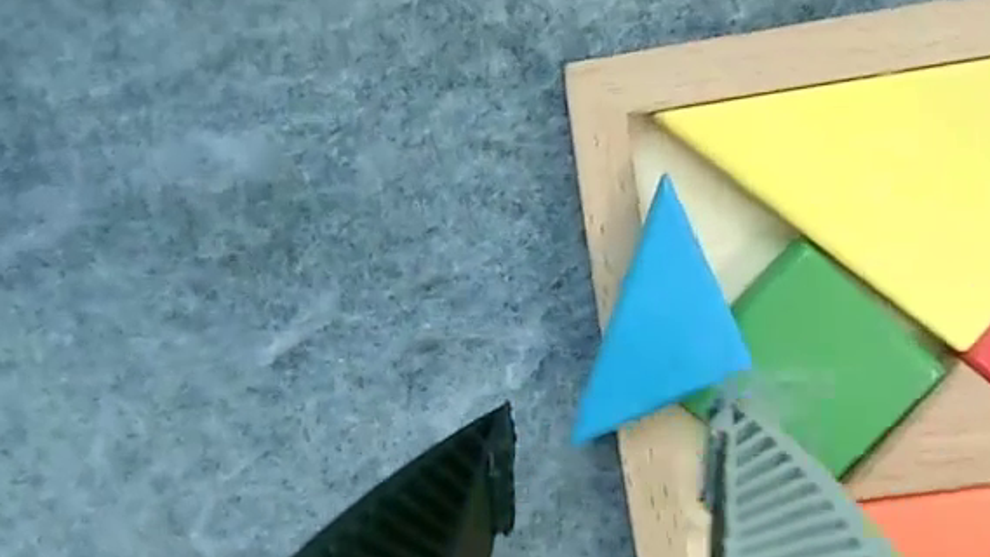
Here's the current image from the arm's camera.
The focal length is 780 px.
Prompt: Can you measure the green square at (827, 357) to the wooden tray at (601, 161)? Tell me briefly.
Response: That's roughly 0.052 metres.

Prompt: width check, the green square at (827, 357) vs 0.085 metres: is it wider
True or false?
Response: false

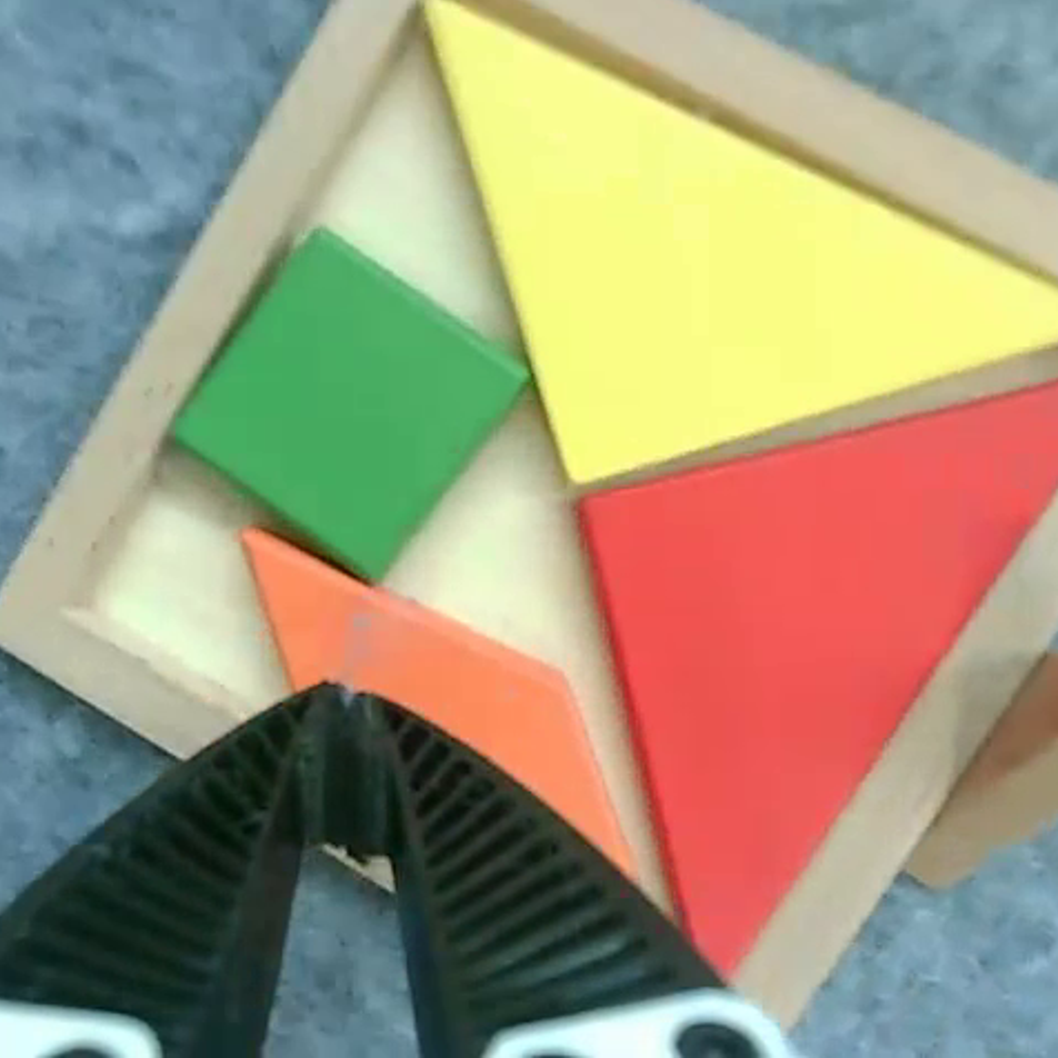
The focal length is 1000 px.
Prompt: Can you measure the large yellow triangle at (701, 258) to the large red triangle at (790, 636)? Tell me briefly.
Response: That's roughly 0.049 metres.

